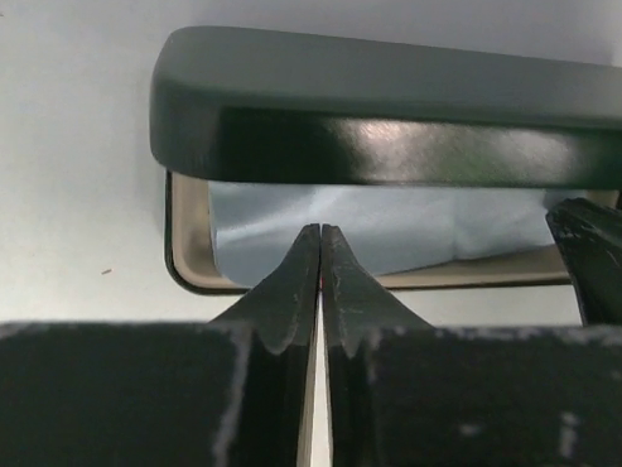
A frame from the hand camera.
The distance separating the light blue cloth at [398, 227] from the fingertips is 4cm.
